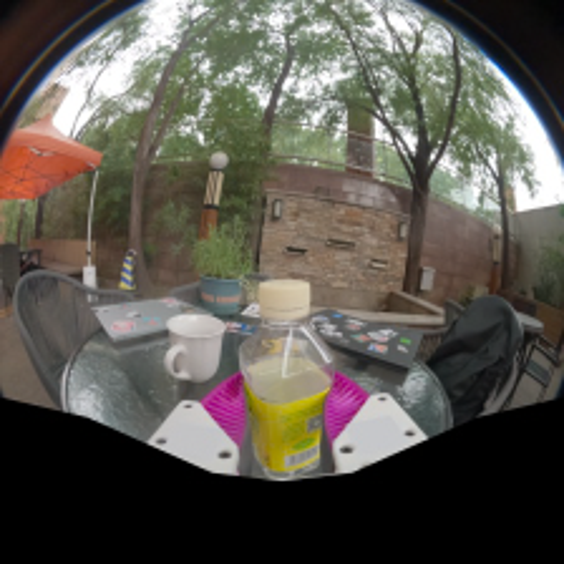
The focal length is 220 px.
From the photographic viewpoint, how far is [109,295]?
0.74m

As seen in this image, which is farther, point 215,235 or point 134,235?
point 134,235

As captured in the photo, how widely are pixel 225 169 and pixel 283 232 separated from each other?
127.0 cm

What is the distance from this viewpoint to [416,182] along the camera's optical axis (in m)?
3.02

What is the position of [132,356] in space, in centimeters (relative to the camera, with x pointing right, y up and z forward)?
(-29.0, -14.5, 32.8)

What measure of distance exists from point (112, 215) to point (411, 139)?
513.6cm

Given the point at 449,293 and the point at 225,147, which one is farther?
the point at 449,293

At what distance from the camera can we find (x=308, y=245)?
3.32m

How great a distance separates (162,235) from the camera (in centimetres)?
297.0

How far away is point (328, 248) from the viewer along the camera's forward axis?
3349mm

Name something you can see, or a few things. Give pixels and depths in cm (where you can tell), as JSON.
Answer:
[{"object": "desk", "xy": [127, 383], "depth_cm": 24.8}, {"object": "yellow-labelled plastic bottle", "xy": [285, 404]}, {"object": "brick wall", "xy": [341, 240], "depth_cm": 333.7}]

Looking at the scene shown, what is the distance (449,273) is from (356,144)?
3.07 m

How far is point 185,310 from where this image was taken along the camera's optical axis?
0.59 meters

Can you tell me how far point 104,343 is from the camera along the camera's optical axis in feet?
1.09

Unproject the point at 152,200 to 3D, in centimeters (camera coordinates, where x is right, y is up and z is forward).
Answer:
(-206.4, 127.0, 284.5)

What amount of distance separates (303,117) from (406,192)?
224.2cm

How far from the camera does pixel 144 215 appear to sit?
2878 millimetres

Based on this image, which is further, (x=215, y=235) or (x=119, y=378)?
(x=215, y=235)
